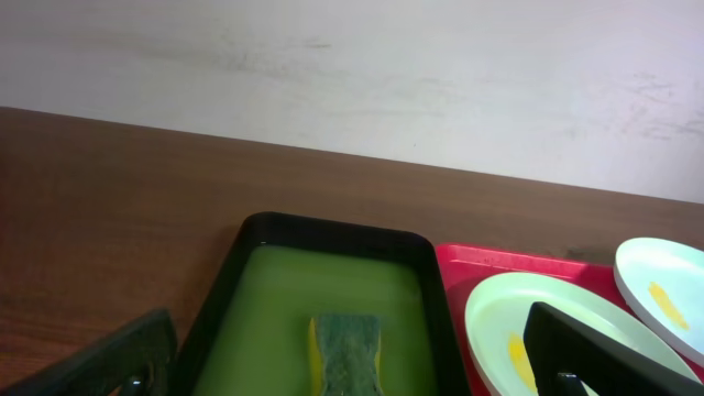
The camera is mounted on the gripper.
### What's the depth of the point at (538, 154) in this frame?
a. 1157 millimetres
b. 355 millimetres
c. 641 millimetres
c. 641 millimetres

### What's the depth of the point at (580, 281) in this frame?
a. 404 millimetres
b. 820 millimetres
a. 404 millimetres

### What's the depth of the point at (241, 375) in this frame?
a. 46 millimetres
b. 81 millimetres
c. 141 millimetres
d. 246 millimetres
d. 246 millimetres

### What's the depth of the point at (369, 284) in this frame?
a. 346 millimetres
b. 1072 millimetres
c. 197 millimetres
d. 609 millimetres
a. 346 millimetres

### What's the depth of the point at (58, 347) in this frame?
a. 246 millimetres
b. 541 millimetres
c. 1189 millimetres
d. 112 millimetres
a. 246 millimetres

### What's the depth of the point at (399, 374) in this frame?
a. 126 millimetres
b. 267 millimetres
b. 267 millimetres

